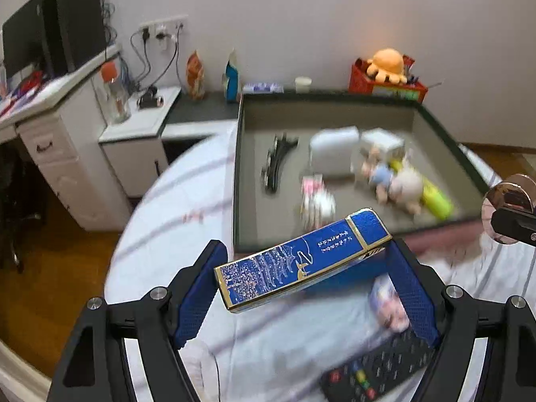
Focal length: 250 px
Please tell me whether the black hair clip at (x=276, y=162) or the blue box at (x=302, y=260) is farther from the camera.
the black hair clip
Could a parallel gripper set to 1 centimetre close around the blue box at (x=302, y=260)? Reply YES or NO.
NO
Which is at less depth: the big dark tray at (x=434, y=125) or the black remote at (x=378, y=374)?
the black remote
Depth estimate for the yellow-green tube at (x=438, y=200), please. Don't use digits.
twenty-six centimetres
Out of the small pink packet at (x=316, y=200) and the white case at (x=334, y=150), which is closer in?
the small pink packet
